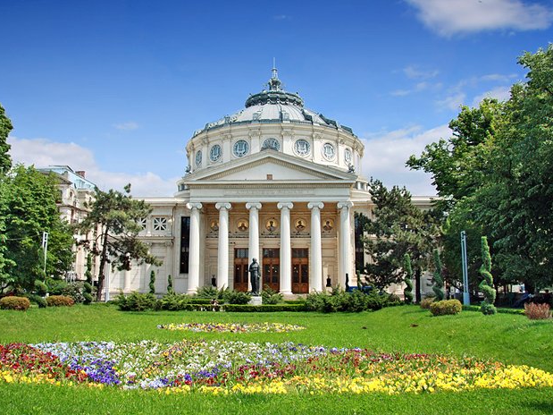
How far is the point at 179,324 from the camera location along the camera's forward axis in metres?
25.1

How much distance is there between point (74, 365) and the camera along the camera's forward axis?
39.7 feet

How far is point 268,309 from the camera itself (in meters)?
36.2

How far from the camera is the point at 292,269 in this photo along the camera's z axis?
5505 centimetres

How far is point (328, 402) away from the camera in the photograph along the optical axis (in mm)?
9101

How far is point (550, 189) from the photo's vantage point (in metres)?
25.1

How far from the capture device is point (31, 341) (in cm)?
1614

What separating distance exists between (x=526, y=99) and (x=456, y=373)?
63.6ft

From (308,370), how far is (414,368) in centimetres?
248

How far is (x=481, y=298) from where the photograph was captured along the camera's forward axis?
44.7m

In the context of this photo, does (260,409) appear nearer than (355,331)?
Yes

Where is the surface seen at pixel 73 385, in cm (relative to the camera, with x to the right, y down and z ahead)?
(-400, 350, 1035)

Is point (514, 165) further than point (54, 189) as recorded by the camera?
No

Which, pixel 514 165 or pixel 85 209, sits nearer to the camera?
pixel 514 165

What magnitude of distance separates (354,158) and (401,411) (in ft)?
191

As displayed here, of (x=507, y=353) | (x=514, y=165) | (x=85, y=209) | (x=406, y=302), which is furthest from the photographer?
(x=85, y=209)

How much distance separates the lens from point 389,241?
150 feet

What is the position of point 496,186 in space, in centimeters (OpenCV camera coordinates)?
(1187, -114, 2886)

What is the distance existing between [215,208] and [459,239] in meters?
26.5

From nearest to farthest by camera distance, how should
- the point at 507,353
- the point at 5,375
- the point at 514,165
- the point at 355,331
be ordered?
the point at 5,375
the point at 507,353
the point at 355,331
the point at 514,165

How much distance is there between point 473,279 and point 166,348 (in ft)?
91.2

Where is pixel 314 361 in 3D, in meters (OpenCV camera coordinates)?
(0.92, 3.79, 13.02)

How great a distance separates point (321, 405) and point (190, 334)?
12.3 metres
